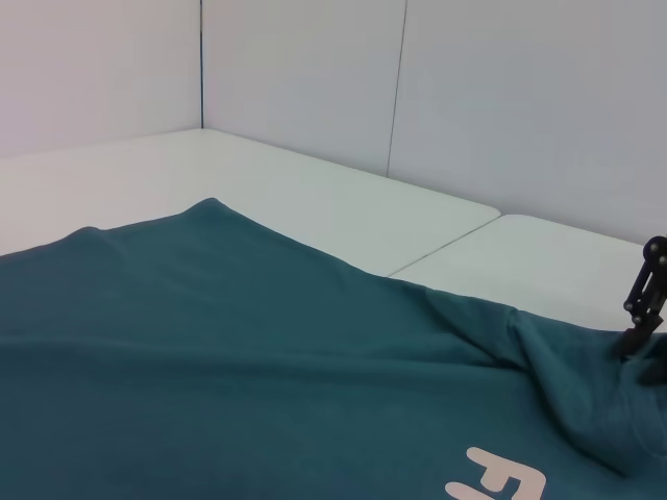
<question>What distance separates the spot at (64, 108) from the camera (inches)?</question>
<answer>about 36.8 inches</answer>
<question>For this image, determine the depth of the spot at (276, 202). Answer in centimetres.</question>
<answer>about 80.7 centimetres</answer>
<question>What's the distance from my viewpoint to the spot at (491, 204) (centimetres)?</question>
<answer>about 86.9 centimetres</answer>
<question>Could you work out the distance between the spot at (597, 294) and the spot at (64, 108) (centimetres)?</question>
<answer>about 76.2 centimetres</answer>
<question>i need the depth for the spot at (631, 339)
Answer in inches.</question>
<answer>about 16.8 inches</answer>
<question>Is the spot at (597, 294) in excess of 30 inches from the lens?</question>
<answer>no</answer>
